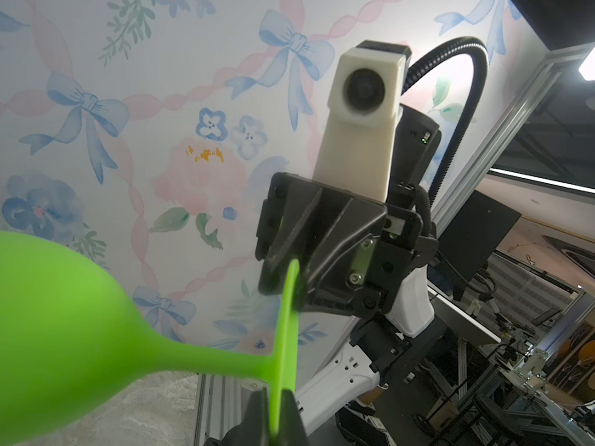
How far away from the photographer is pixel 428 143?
0.252 m

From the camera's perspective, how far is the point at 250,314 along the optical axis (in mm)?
729

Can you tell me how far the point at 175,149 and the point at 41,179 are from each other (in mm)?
268

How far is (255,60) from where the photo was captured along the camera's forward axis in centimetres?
56.9

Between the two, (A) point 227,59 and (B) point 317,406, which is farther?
(A) point 227,59

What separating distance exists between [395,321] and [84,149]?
0.619m

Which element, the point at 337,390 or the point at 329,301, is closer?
the point at 329,301

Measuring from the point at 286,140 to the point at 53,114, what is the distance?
437mm

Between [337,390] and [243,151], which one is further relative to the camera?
[243,151]

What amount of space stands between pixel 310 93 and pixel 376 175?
0.460 metres

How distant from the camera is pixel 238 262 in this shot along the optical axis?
68.3 cm

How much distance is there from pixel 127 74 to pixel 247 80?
219 mm

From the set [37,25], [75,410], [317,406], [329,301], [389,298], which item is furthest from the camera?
[37,25]

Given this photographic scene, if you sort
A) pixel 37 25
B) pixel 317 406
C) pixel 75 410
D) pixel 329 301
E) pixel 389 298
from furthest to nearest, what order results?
pixel 37 25, pixel 317 406, pixel 389 298, pixel 329 301, pixel 75 410

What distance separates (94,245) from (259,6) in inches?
21.36

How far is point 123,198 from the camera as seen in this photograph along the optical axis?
1.967 ft

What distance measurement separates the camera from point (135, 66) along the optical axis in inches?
21.28

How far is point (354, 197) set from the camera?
0.615ft

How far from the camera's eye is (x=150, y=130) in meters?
0.573

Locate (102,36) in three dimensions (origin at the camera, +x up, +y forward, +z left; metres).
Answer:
(0.305, 0.519, 0.343)

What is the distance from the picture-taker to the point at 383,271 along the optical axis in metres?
0.210

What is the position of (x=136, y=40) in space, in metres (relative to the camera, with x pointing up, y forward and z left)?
(0.301, 0.530, 0.286)

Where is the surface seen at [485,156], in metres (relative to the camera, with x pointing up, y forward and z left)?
(0.131, 0.704, -0.398)
